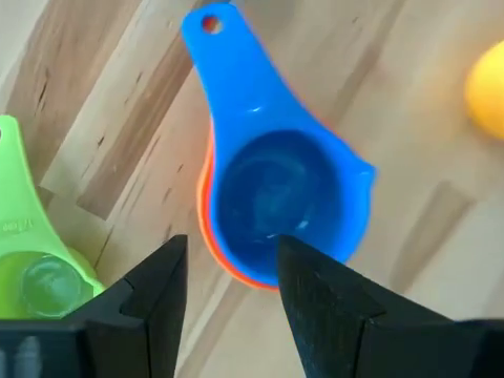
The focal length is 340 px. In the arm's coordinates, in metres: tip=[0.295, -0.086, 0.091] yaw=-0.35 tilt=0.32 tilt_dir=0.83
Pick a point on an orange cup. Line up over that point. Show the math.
Orange cup: at (214, 249)
Where the gripper would land: (215, 228)
Offset right in the picture: about 0.000 m
Offset up in the picture: about -0.011 m
Picture right, in the arm's axes = (cos(yaw), sin(yaw)) = (cos(-0.35), sin(-0.35)) = (0.939, -0.343)
Picture up, in the arm's axes = (-sin(yaw), cos(yaw)) = (0.343, 0.939)
Move = offset right * picture right + offset up * picture up = 0.000 * (0.939, -0.343) + (-0.011) * (0.343, 0.939) = (-0.004, -0.010) m
Target = tip + move = (0.295, -0.086) + (-0.004, -0.010) = (0.291, -0.096) m
Distance to move = sqrt((-0.004)^2 + (-0.010)^2) = 0.011 m
Lined up to begin with (within 0.02 m)? 0.011 < 0.02, so yes
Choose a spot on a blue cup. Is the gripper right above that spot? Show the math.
Blue cup: at (280, 200)
Where the gripper would land: (215, 228)
Offset right in the picture: about 0.042 m
Offset up in the picture: about 0.009 m
Picture right, in the arm's axes = (cos(yaw), sin(yaw)) = (cos(-0.35), sin(-0.35)) = (0.939, -0.343)
Picture up, in the arm's axes = (-sin(yaw), cos(yaw)) = (0.343, 0.939)
Move = offset right * picture right + offset up * picture up = 0.042 * (0.939, -0.343) + 0.009 * (0.343, 0.939) = (0.043, -0.006) m
Target = tip + move = (0.295, -0.086) + (0.043, -0.006) = (0.338, -0.092) m
Distance to move = sqrt(0.043^2 + (-0.006)^2) = 0.043 m
Lined up (within 0.02 m)? 0.043 >= 0.02, so no
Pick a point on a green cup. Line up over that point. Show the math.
Green cup: at (14, 267)
Where the gripper would land: (215, 228)
Offset right in the picture: about -0.104 m
Offset up in the picture: about -0.026 m
Picture right, in the arm's axes = (cos(yaw), sin(yaw)) = (cos(-0.35), sin(-0.35)) = (0.939, -0.343)
Picture up, in the arm's axes = (-sin(yaw), cos(yaw)) = (0.343, 0.939)
Move = offset right * picture right + offset up * picture up = -0.104 * (0.939, -0.343) + (-0.026) * (0.343, 0.939) = (-0.107, 0.011) m
Target = tip + move = (0.295, -0.086) + (-0.107, 0.011) = (0.188, -0.075) m
Distance to move = sqrt((-0.107)^2 + 0.011^2) = 0.108 m
Lined up to begin with (within 0.02 m)? 0.108 >= 0.02, so no
